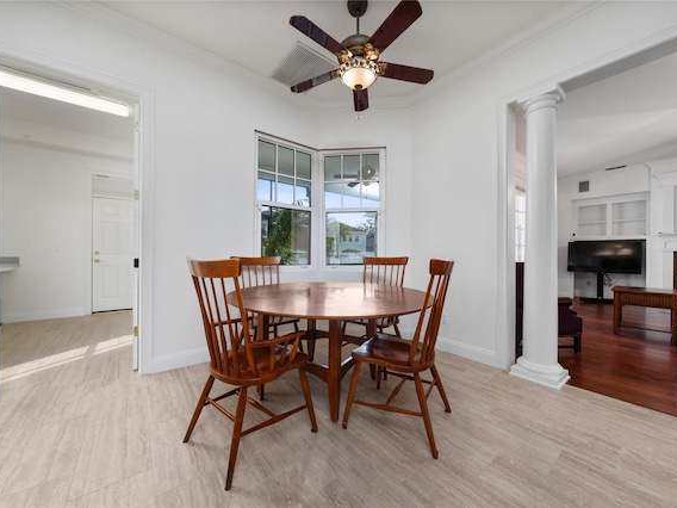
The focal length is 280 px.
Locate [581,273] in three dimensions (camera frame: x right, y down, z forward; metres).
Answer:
(5.62, 0.46, 6.50)

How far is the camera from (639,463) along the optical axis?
1390 mm

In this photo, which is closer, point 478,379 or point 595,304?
point 478,379

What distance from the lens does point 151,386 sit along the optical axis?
2128mm

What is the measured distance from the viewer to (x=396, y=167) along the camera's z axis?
339 cm

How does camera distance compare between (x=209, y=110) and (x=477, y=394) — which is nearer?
(x=477, y=394)

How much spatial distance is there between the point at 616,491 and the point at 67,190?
21.3 ft

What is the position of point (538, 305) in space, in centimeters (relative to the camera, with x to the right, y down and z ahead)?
(164, 43, 231)

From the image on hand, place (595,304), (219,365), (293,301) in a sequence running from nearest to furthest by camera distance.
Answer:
(219,365) → (293,301) → (595,304)

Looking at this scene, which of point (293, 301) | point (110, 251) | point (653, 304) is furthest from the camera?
point (110, 251)

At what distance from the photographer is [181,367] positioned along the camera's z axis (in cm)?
249

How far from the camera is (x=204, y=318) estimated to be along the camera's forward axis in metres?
1.34

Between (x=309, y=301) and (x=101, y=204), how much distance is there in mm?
4811

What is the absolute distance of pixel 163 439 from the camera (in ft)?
5.03

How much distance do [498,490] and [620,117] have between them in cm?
466

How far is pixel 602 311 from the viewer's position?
16.8 ft

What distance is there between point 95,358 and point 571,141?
6.76m

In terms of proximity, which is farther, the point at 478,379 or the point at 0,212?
the point at 0,212

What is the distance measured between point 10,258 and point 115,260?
115 centimetres

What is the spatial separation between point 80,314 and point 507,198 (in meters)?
6.02

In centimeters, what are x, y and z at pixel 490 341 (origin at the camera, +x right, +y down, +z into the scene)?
(141, 81, 261)

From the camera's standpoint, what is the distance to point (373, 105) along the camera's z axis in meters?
3.38

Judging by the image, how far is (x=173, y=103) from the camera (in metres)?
2.50
